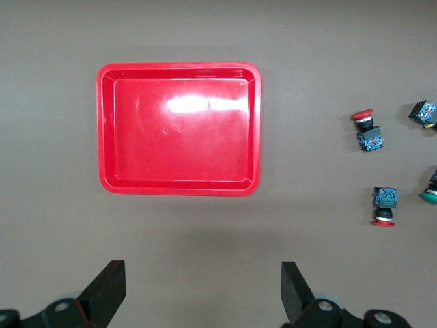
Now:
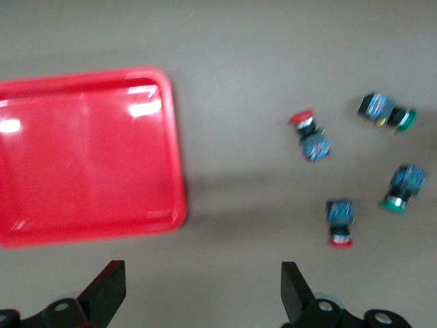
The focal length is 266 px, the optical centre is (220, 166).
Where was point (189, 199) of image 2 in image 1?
[260, 172]
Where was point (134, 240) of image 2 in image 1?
[210, 202]
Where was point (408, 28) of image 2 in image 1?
out of view
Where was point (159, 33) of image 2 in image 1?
[254, 36]
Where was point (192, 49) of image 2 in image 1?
[278, 51]
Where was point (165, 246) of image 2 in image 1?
[235, 209]
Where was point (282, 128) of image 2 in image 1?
[344, 122]
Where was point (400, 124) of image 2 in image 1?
out of view
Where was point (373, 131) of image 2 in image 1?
[421, 132]
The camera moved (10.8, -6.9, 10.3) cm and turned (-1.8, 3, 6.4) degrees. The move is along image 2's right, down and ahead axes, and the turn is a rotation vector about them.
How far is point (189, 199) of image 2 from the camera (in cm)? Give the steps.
In image 1: (260, 172)
Lens distortion: small
Without the rotation = (260, 172) rotated by (1.8, -3, -6.4) degrees = (246, 160)
Parallax in x = 246 - 189 = 57 px
Pixels from centre = 246 - 220 = 26 px
Depth = (focal length * move right - pixels from centre * move ahead) / parallax = (266 * 10.8 - 26 * 10.3) / 57 = (2872.8 - 267.8) / 57 = 2605 / 57 = 45.7 cm
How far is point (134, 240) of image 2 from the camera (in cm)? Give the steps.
In image 1: (210, 202)
Lens distortion: small
Without the rotation = (210, 202) rotated by (1.8, -3, -6.4) degrees = (200, 195)
Parallax in x = 200 - 134 = 66 px
Pixels from centre = 200 - 220 = -20 px
Depth = (focal length * move right - pixels from centre * move ahead) / parallax = (266 * 10.8 - (-20) * 10.3) / 66 = (2872.8 - (-206)) / 66 = 3078.8 / 66 = 46.6 cm
